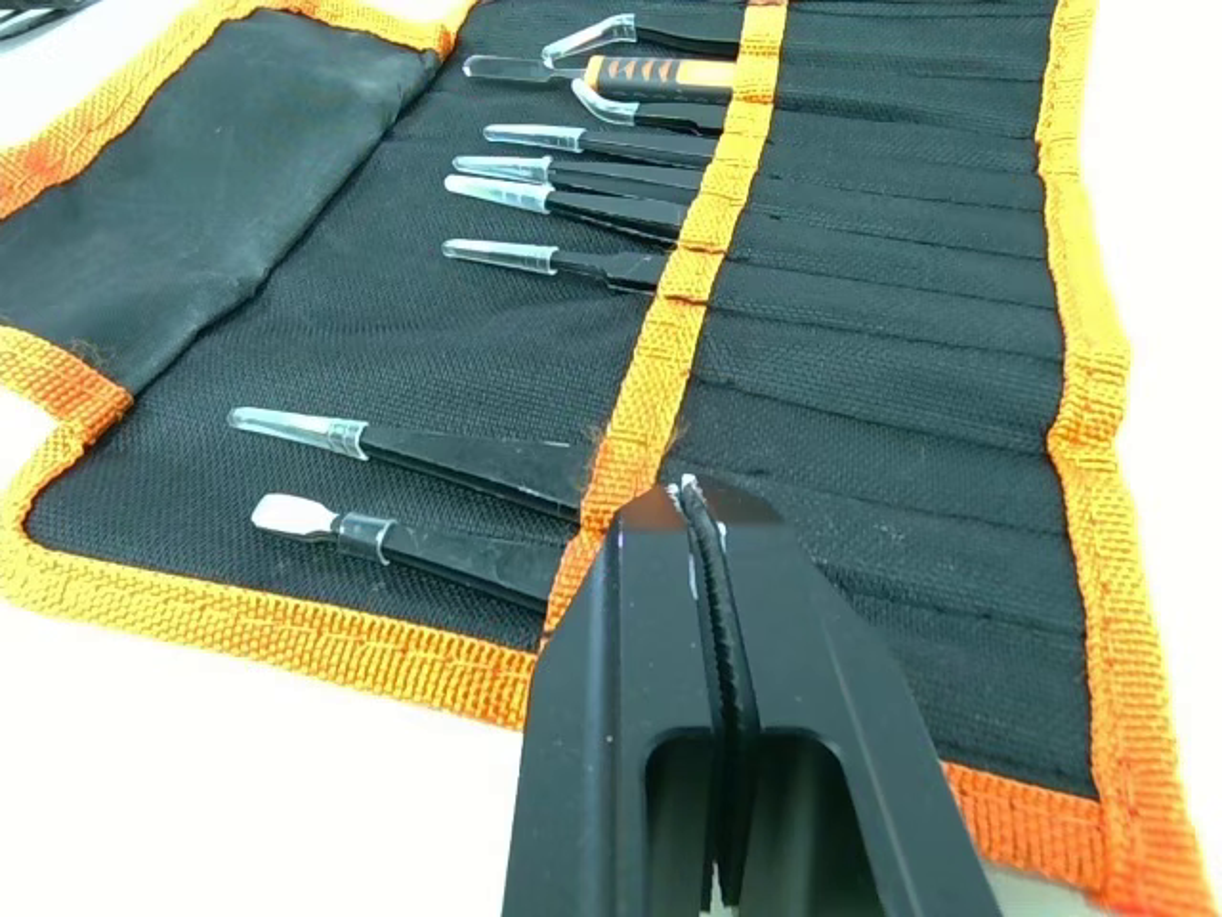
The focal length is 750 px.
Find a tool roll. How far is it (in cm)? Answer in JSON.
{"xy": [239, 253], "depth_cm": 15.8}
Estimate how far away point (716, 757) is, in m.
0.058
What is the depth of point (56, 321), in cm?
14.0
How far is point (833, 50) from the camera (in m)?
0.184
